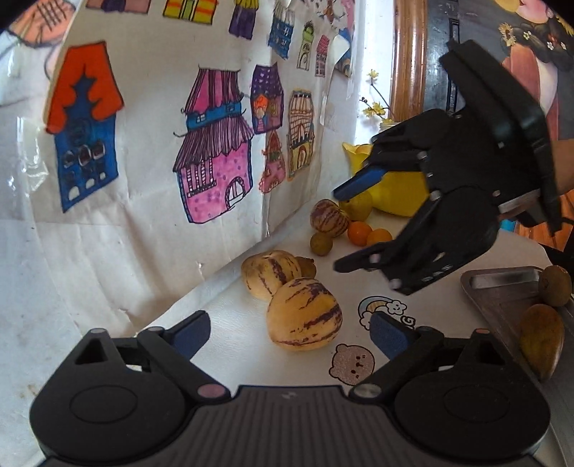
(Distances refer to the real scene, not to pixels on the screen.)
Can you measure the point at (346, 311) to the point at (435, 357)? 6.0 inches
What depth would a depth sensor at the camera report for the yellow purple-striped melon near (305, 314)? 6.5 inches
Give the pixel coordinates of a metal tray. (502, 287)
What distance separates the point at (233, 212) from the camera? 8.3 inches
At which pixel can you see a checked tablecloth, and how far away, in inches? Checked tablecloth not found
